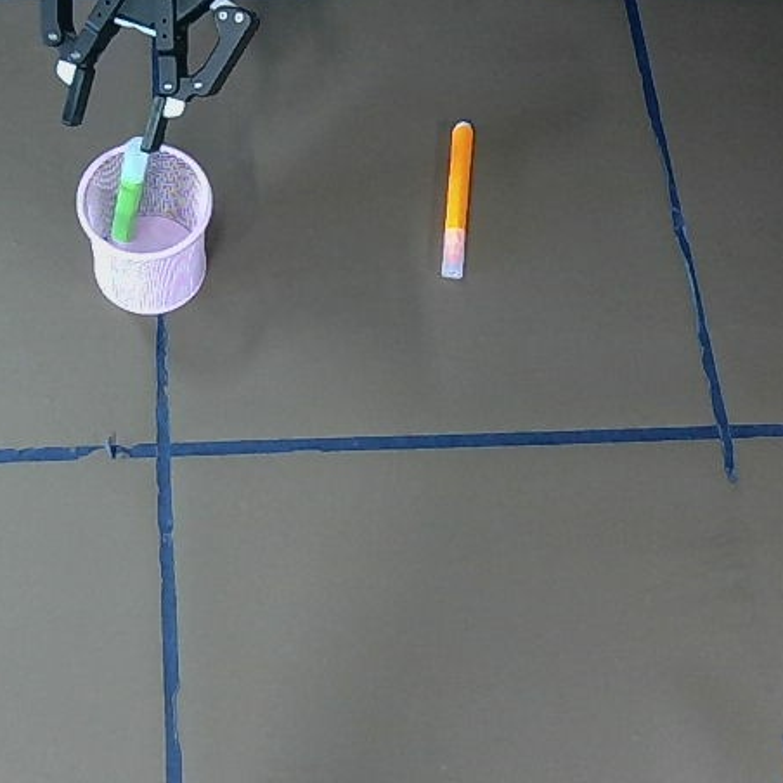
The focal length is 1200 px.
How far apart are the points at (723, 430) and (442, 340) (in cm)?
20.8
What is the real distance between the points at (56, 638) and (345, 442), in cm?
23.7
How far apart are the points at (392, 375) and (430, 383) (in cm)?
3.0
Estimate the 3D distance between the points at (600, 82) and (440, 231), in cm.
19.7
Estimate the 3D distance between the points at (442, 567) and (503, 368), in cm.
15.7
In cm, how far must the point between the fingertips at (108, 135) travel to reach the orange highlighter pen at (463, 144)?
31.2
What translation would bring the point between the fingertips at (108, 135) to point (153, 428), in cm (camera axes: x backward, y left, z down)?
-7.8, -2.3, 19.5
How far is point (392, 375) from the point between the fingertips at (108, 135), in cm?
26.8
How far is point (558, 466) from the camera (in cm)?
84.3
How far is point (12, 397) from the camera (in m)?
0.84
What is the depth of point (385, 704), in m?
0.77
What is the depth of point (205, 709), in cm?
76.6
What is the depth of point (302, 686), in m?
0.78
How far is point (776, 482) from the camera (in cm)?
84.5
